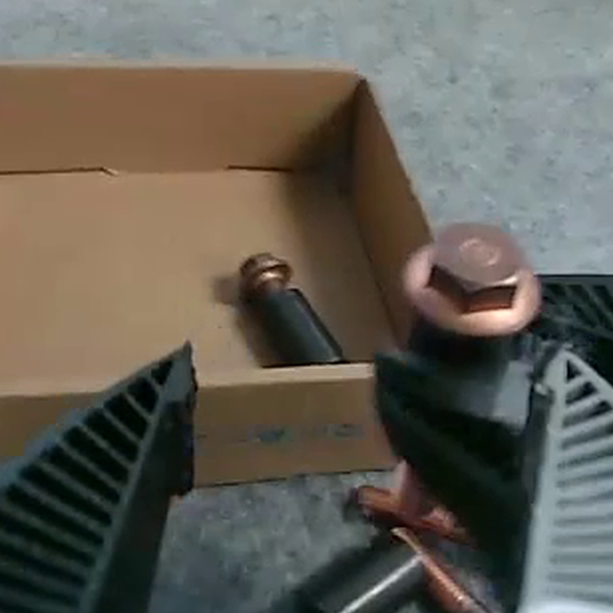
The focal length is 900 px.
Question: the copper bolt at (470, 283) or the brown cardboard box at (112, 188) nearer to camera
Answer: The copper bolt is nearer.

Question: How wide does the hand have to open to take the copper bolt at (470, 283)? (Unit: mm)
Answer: Around 18 mm across.

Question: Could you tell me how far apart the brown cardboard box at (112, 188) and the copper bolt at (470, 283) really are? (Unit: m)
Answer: Roughly 0.250 m in a straight line.

